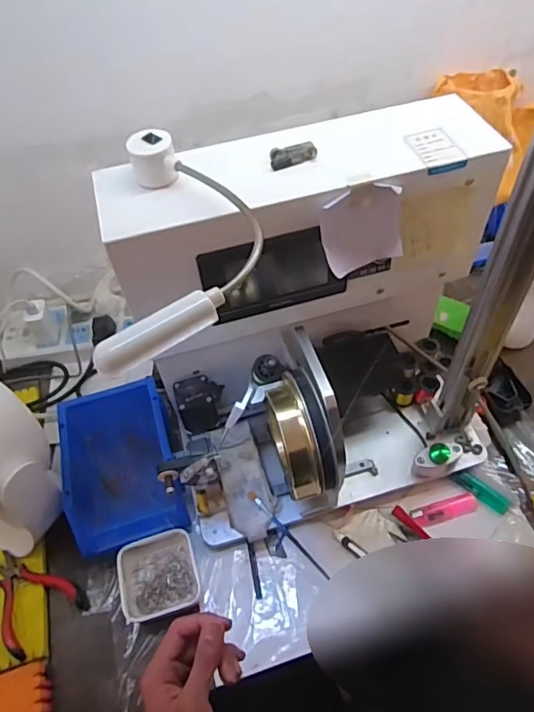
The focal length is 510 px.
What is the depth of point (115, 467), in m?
0.578
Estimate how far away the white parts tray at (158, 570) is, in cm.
55.8
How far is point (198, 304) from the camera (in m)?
0.348
